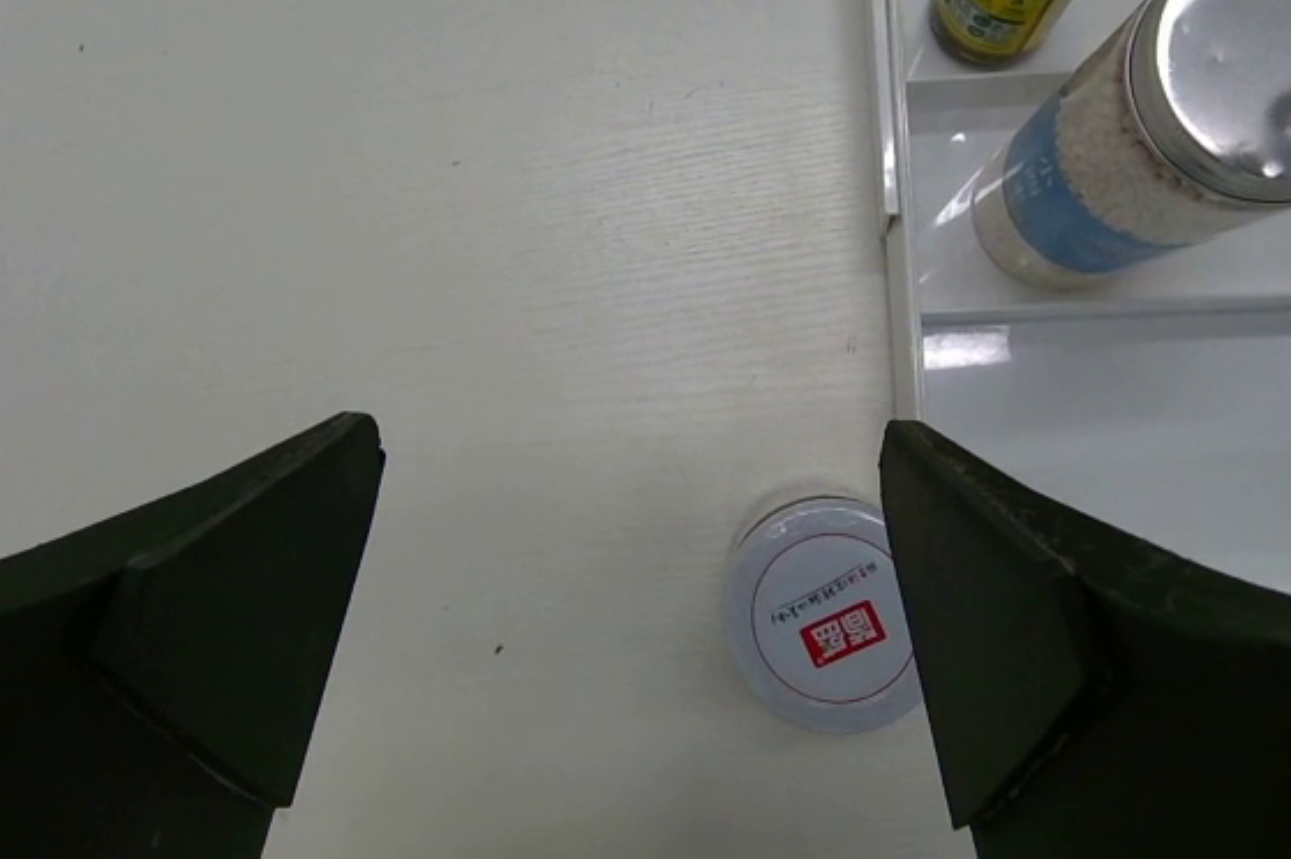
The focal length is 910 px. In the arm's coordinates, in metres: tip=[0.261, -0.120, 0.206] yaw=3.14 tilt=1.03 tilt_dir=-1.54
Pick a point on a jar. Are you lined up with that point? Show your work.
Jar: at (1252, 91)
Where the gripper would land if it went straight down: (682, 457)
Offset right in the image: about 0.125 m
Offset up in the image: about 0.071 m
Image right, in the arm's axes = (cos(yaw), sin(yaw)) = (cos(3.14), sin(3.14)) = (-1.000, 0.002)
Image up, in the arm's axes = (-sin(yaw), cos(yaw)) = (-0.002, -1.000)
Move = offset right * image right + offset up * image up = 0.125 * (-1.000, 0.002) + 0.071 * (-0.002, -1.000) = (-0.125, -0.071) m
Target = tip + move = (0.261, -0.120) + (-0.125, -0.071) = (0.136, -0.191) m
Length of the move = sqrt((-0.125)^2 + (-0.071)^2) = 0.144 m
Lined up (within 0.02 m)? 0.144 >= 0.02, so no
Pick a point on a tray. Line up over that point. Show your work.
Tray: at (1215, 402)
Where the gripper would land if it went straight down: (682, 457)
Offset right in the image: about 0.192 m
Offset up in the image: about 0.018 m
Image right, in the arm's axes = (cos(yaw), sin(yaw)) = (cos(3.14), sin(3.14)) = (-1.000, 0.002)
Image up, in the arm's axes = (-sin(yaw), cos(yaw)) = (-0.002, -1.000)
Move = offset right * image right + offset up * image up = 0.192 * (-1.000, 0.002) + 0.018 * (-0.002, -1.000) = (-0.192, -0.018) m
Target = tip + move = (0.261, -0.120) + (-0.192, -0.018) = (0.069, -0.138) m
Length of the move = sqrt((-0.192)^2 + (-0.018)^2) = 0.193 m
Already lined up (within 0.02 m)? 0.193 >= 0.02, so no
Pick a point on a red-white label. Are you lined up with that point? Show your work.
Red-white label: at (851, 629)
Where the gripper would land if it went straight down: (682, 457)
Offset right in the image: about 0.049 m
Offset up in the image: about -0.046 m
Image right, in the arm's axes = (cos(yaw), sin(yaw)) = (cos(3.14), sin(3.14)) = (-1.000, 0.002)
Image up, in the arm's axes = (-sin(yaw), cos(yaw)) = (-0.002, -1.000)
Move = offset right * image right + offset up * image up = 0.049 * (-1.000, 0.002) + (-0.046) * (-0.002, -1.000) = (-0.049, 0.046) m
Target = tip + move = (0.261, -0.120) + (-0.049, 0.046) = (0.212, -0.074) m
Length of the move = sqrt((-0.049)^2 + 0.046^2) = 0.067 m
Lined up (within 0.02 m)? 0.067 >= 0.02, so no
